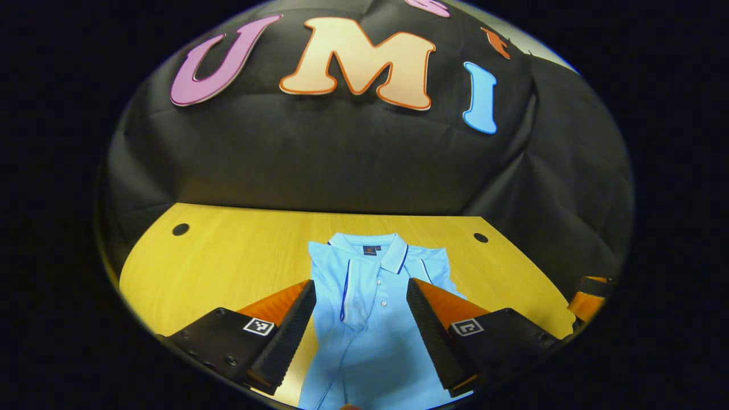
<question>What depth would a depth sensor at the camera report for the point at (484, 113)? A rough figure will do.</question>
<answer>0.37 m</answer>
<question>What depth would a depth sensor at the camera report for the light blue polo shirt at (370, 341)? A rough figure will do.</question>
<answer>0.18 m</answer>
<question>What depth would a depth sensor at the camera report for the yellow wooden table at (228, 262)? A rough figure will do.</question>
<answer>0.25 m</answer>
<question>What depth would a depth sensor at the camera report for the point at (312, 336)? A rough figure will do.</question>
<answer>0.17 m</answer>
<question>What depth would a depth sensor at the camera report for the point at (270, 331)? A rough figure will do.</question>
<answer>0.06 m</answer>
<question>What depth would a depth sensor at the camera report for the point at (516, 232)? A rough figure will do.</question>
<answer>0.57 m</answer>
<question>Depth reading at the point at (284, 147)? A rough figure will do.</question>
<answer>0.34 m</answer>
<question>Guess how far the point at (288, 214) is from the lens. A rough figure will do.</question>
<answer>0.42 m</answer>
